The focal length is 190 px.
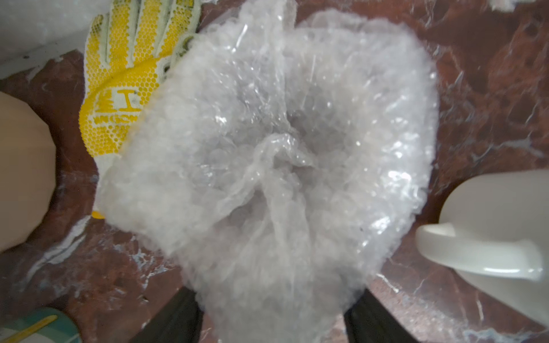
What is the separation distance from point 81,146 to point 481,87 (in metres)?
0.372

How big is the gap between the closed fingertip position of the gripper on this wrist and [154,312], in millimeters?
151

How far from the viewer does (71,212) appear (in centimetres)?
19.0

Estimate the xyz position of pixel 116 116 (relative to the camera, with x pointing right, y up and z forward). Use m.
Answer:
(-0.140, 0.045, 0.171)

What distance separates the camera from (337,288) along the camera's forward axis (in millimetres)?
73

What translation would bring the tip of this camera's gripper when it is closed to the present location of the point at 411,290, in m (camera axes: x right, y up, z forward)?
(0.112, -0.040, 0.059)

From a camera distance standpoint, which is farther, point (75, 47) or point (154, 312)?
point (75, 47)

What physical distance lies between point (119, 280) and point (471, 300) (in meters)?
0.300

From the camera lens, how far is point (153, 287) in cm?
17.6

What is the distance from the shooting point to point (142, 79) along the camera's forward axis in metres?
0.167

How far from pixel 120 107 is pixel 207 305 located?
17.8 centimetres

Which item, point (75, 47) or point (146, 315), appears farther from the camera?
point (75, 47)

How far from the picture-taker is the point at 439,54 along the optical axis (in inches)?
6.50

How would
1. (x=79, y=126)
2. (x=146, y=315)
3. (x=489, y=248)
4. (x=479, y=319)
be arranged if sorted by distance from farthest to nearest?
(x=79, y=126) > (x=146, y=315) > (x=479, y=319) > (x=489, y=248)

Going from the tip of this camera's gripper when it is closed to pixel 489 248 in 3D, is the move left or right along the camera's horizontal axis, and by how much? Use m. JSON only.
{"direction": "right", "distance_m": 0.105}

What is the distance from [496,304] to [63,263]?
380 millimetres

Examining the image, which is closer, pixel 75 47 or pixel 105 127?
pixel 105 127

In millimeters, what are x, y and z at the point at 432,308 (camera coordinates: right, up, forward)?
(127, -102, 151)

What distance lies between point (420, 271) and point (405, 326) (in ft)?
0.139

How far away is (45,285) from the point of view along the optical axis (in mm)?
188

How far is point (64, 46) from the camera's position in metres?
0.205

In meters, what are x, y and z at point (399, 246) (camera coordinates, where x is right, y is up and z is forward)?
(0.104, -0.059, 0.157)

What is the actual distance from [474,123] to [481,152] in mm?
23

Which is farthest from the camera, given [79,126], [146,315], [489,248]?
[79,126]

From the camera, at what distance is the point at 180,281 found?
0.174 m

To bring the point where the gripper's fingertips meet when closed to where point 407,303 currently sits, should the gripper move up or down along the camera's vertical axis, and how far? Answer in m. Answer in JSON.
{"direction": "down", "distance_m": 0.050}

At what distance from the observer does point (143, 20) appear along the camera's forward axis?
186mm
